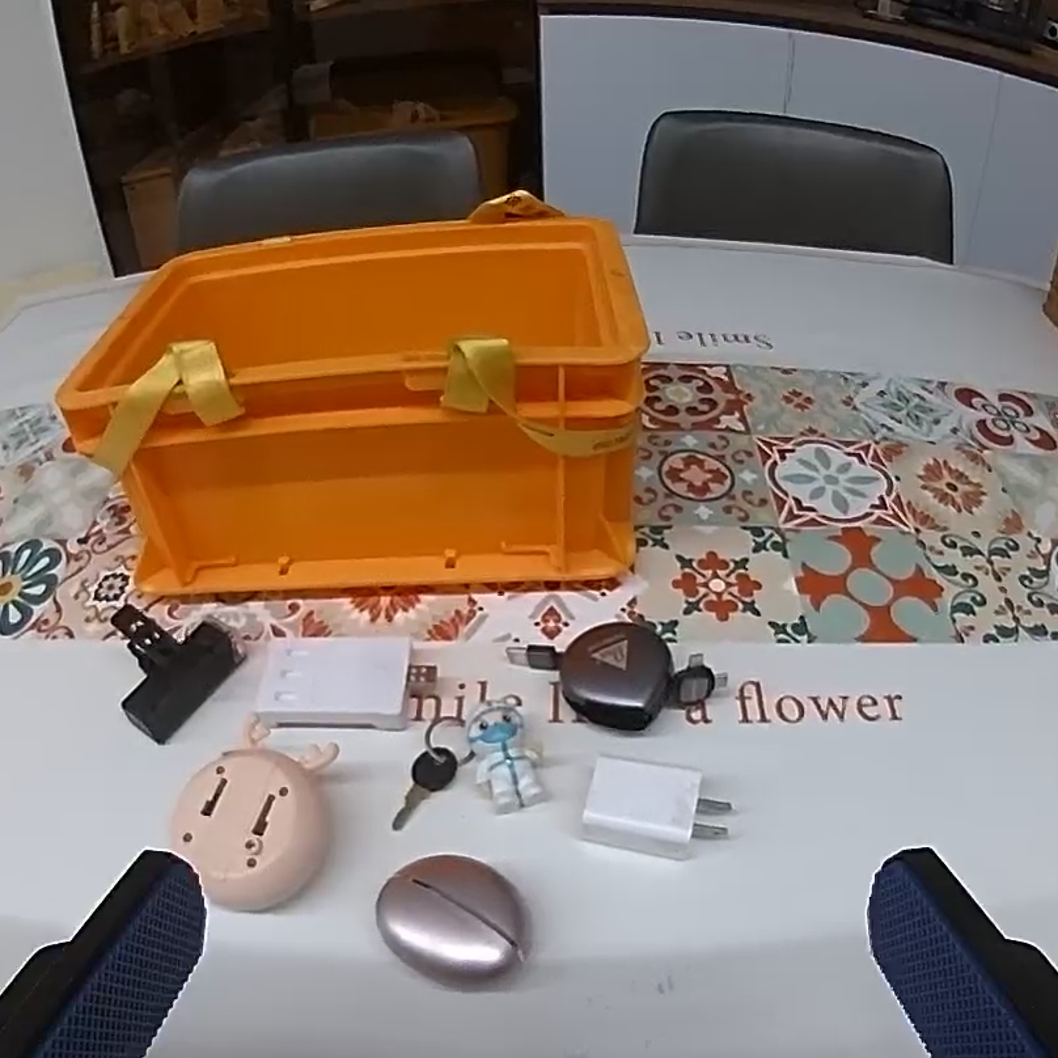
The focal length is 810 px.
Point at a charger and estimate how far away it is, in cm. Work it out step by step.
Position in the image: (650, 807)
Opposite edges: (650, 853), (665, 764)
Size in the image = sqrt((665 - 650)^2 + (853 - 764)^2) = 90 px
True size ≈ 3.9 cm
Distance from the camera = focal length * true size / size in the image = 810 * 3.9 / 90 = 35.1 cm
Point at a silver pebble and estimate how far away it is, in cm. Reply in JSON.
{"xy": [453, 925], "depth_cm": 29.3}
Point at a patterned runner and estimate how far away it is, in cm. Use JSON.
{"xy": [853, 525], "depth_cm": 47.5}
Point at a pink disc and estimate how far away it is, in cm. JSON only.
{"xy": [250, 820], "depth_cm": 31.2}
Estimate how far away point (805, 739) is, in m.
0.38
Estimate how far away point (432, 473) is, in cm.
39.7
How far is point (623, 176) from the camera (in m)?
1.15
